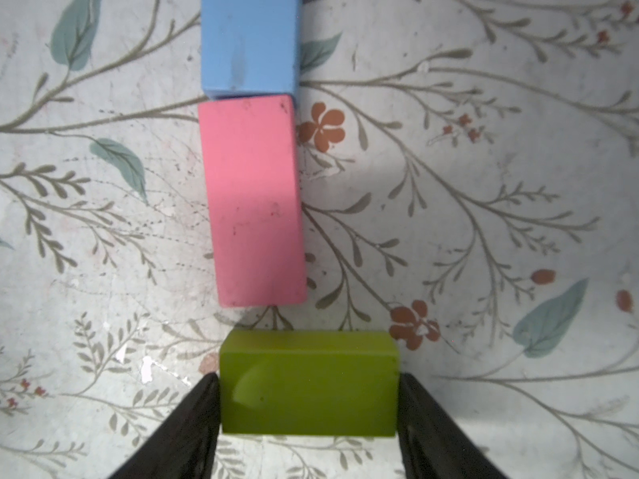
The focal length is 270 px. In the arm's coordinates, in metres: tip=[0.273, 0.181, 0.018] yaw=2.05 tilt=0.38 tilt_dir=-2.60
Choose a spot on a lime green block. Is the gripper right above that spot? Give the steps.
Lime green block: at (309, 381)
Where the gripper would land: (313, 388)
Error right in the image ≈ -0.002 m
Error up in the image ≈ 0.005 m
Image right, in the arm's axes = (cos(yaw), sin(yaw)) = (cos(2.05), sin(2.05)) = (-0.461, 0.887)
Image up, in the arm's axes = (-sin(yaw), cos(yaw)) = (-0.887, -0.461)
Move = error right × image right + error up × image up = -0.002 × (-0.461, 0.887) + 0.005 × (-0.887, -0.461) = (-0.004, -0.004) m
Target = tip + move = (0.273, 0.181) + (-0.004, -0.004) = (0.269, 0.177) m
Length of the move = √((-0.004)² + (-0.004)²) = 0.006 m
Lined up (within 0.02 m)? 0.006 < 0.02, so yes
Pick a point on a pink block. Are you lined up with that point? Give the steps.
Pink block: at (255, 198)
Where the gripper would land: (313, 388)
Error right in the image ≈ -0.019 m
Error up in the image ≈ 0.062 m
Image right, in the arm's axes = (cos(yaw), sin(yaw)) = (cos(2.05), sin(2.05)) = (-0.461, 0.887)
Image up, in the arm's axes = (-sin(yaw), cos(yaw)) = (-0.887, -0.461)
Move = error right × image right + error up × image up = -0.019 × (-0.461, 0.887) + 0.062 × (-0.887, -0.461) = (-0.046, -0.045) m
Target = tip + move = (0.273, 0.181) + (-0.046, -0.045) = (0.227, 0.136) m
Length of the move = √((-0.046)² + (-0.045)²) = 0.064 m
Lined up (within 0.02 m)? 0.064 ≥ 0.02, so no
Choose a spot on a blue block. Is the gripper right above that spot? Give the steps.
Blue block: at (248, 45)
Where the gripper would land: (313, 388)
Error right in the image ≈ -0.020 m
Error up in the image ≈ 0.103 m
Image right, in the arm's axes = (cos(yaw), sin(yaw)) = (cos(2.05), sin(2.05)) = (-0.461, 0.887)
Image up, in the arm's axes = (-sin(yaw), cos(yaw)) = (-0.887, -0.461)
Move = error right × image right + error up × image up = -0.020 × (-0.461, 0.887) + 0.103 × (-0.887, -0.461) = (-0.082, -0.065) m
Target = tip + move = (0.273, 0.181) + (-0.082, -0.065) = (0.191, 0.116) m
Length of the move = √((-0.082)² + (-0.065)²) = 0.105 m
Lined up (within 0.02 m)? 0.105 ≥ 0.02, so no
